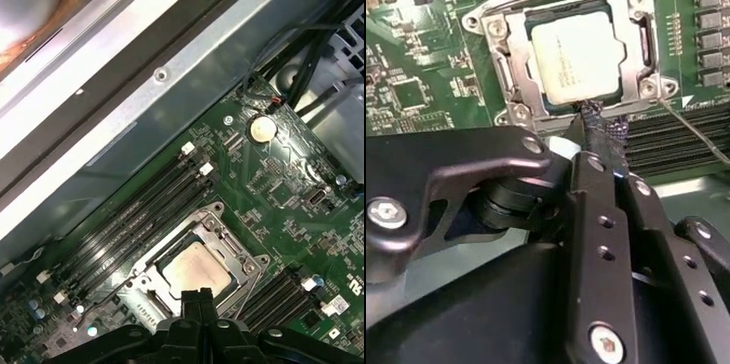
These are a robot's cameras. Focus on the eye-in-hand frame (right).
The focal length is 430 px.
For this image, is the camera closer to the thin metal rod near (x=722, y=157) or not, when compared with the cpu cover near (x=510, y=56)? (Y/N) N
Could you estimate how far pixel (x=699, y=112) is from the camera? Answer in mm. Pixel (x=699, y=112) sits about 234 millimeters away.
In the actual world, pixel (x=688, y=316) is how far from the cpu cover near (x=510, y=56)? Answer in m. It comes to 0.169 meters.
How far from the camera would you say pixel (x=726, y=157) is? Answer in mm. 249 millimeters, roughly.
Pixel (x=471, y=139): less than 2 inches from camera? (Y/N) N
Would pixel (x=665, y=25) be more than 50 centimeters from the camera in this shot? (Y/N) N
